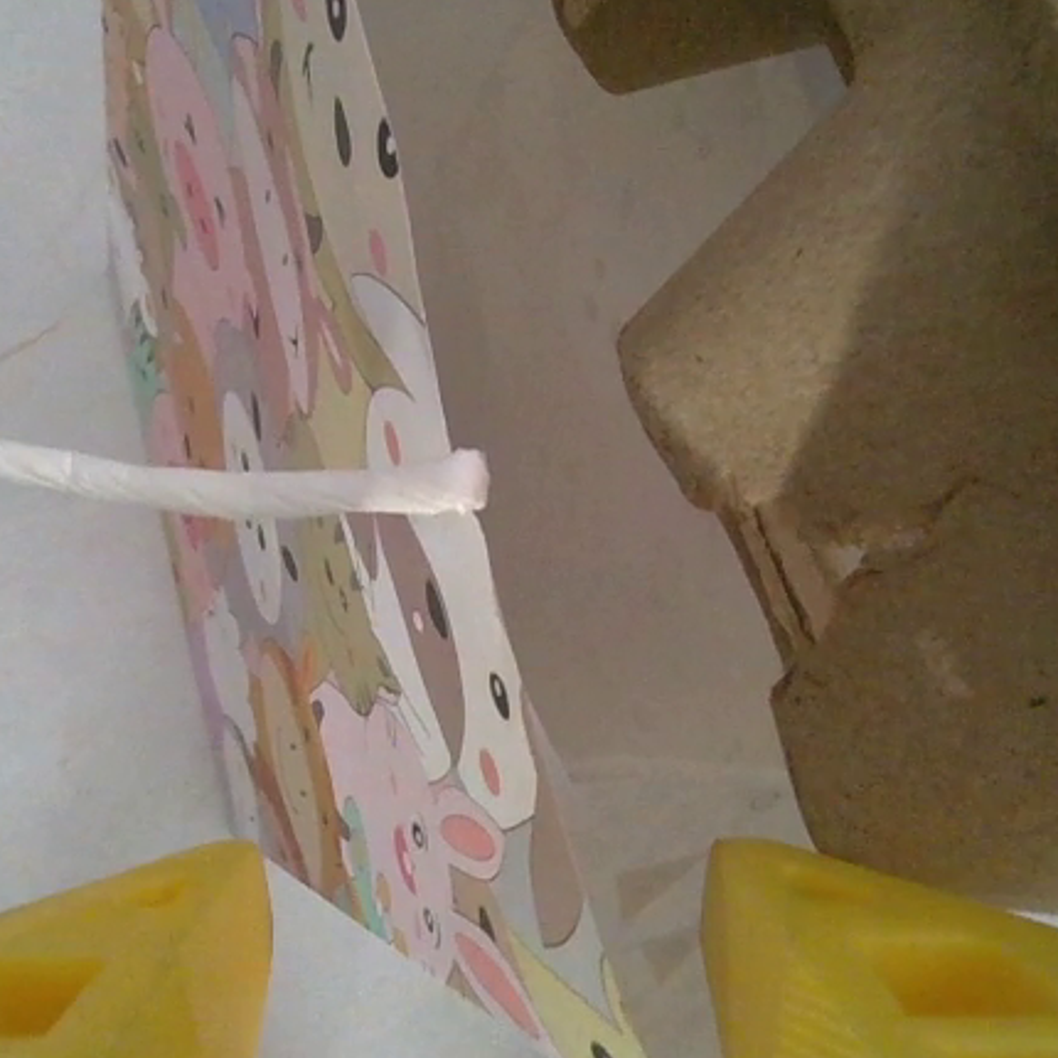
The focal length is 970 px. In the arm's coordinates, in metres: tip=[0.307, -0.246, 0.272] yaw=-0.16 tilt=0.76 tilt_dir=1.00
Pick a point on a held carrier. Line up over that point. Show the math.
Held carrier: pixel (987, 431)
Spot straight below the gripper: (221, 800)
Offset right in the image: about 0.026 m
Offset up in the image: about 0.036 m
Image right, in the arm's axes = (cos(yaw), sin(yaw)) = (cos(-0.16), sin(-0.16)) = (0.987, -0.159)
Image up, in the arm's axes = (-sin(yaw), cos(yaw)) = (0.159, 0.987)
Move = offset right * image right + offset up * image up = 0.026 * (0.987, -0.159) + 0.036 * (0.159, 0.987) = (0.031, 0.031) m
Goal = tip + move = (0.307, -0.246) + (0.031, 0.031) = (0.338, -0.215) m
Length of the move = sqrt(0.031^2 + 0.031^2) = 0.044 m
Lined up before moving (within 0.02 m)? 0.044 >= 0.02, so no
